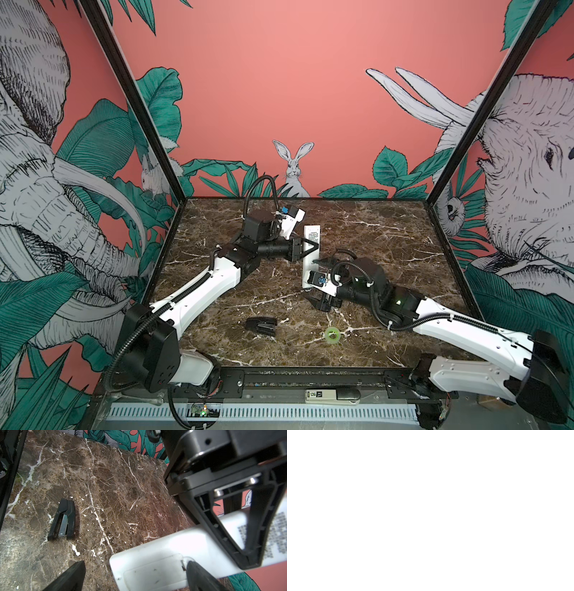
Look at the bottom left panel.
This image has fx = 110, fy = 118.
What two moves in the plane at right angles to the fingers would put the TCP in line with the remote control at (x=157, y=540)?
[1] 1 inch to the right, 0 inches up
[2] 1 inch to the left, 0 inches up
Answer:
1
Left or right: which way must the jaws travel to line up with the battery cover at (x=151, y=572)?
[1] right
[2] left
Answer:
1
